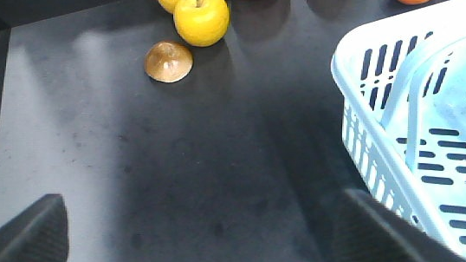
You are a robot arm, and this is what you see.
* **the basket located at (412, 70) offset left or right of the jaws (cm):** right: 15
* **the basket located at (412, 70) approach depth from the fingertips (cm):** 19
